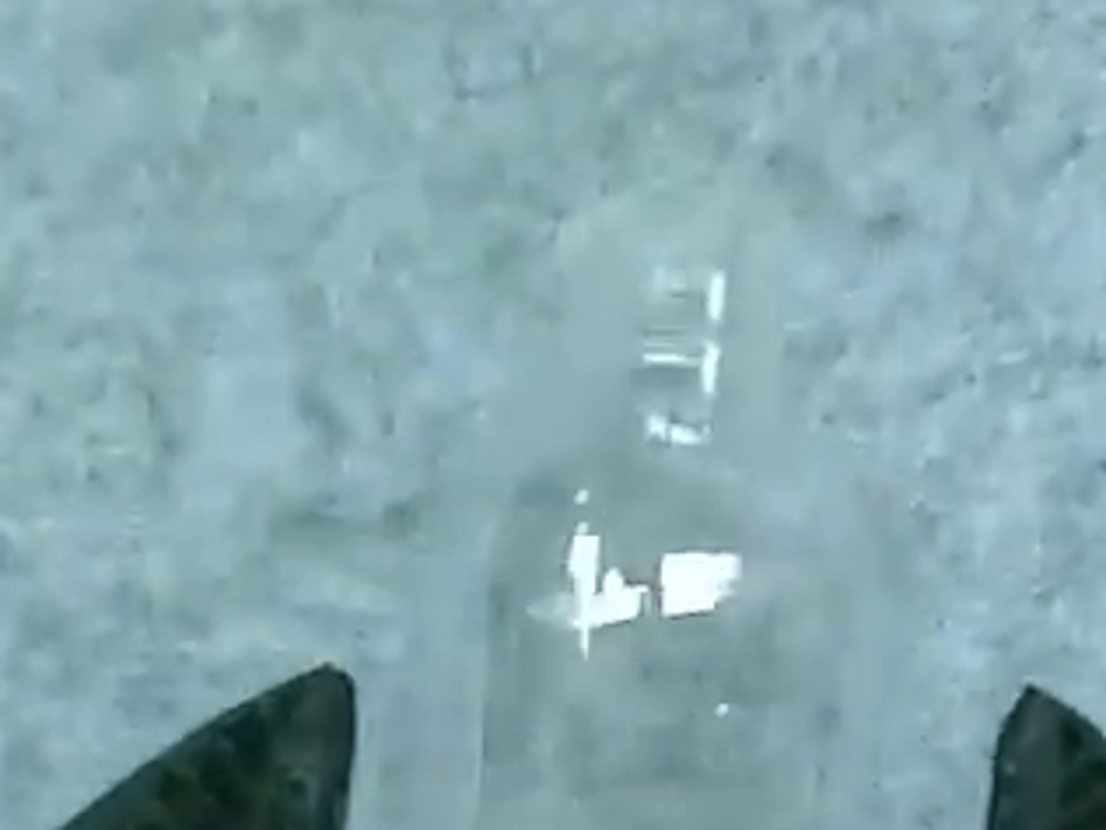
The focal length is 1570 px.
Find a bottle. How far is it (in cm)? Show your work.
Position in the image: (666, 793)
Endpoints: (480, 719), (861, 742)
Apparent size = √((861 - 480)² + (742 - 719)²) = 382 px
Actual size ≈ 4.1 cm
Depth = focal length · actual size / apparent size = 1570 · 4.1 / 382 = 16.9 cm
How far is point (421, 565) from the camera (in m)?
0.163
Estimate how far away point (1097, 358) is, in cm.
15.6
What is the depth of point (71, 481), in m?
0.161
